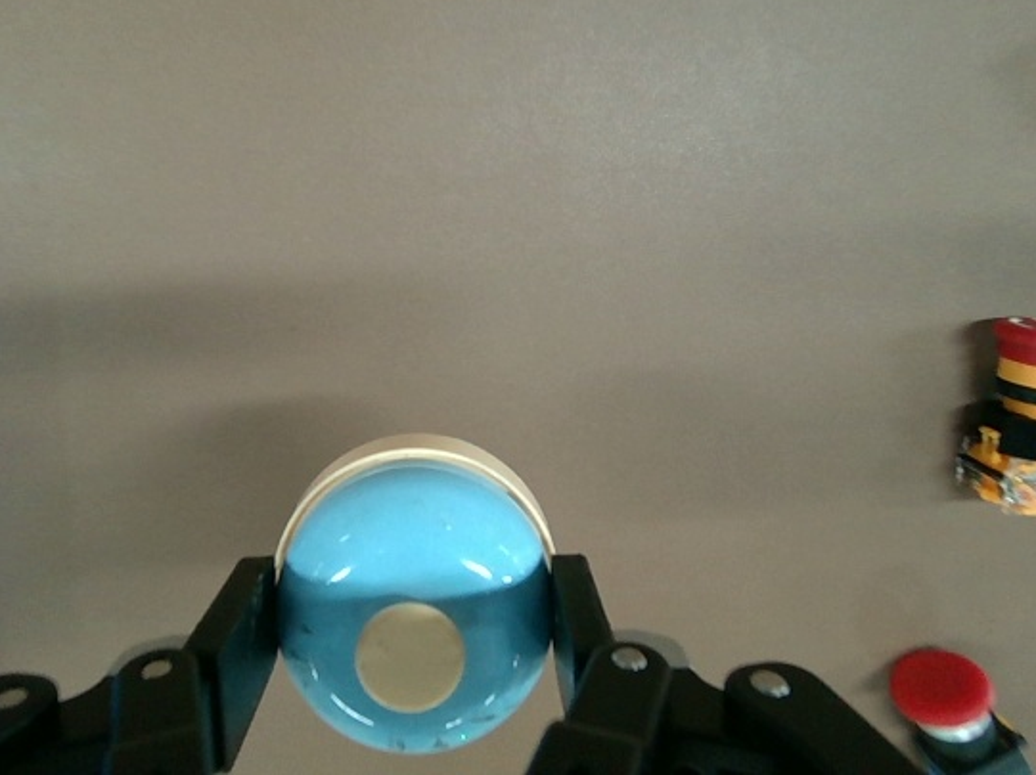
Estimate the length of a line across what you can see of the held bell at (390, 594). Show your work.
Real size ≈ 5.3 cm
Endpoints: (278, 594), (548, 594)
Size in pixels = 548 − 278 = 270 px
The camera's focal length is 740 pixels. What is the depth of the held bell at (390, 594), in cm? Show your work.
Distance from the camera = focal length × real size ÷ size in pixels = 740 × 5.3 ÷ 270 = 14.5 cm
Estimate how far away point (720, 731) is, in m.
0.103
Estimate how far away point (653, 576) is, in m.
0.317
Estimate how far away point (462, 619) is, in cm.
13.4
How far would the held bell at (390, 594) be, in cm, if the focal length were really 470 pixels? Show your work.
Distance from the camera = focal length × real size ÷ size in pixels = 470 × 5.3 ÷ 270 = 9.2 cm
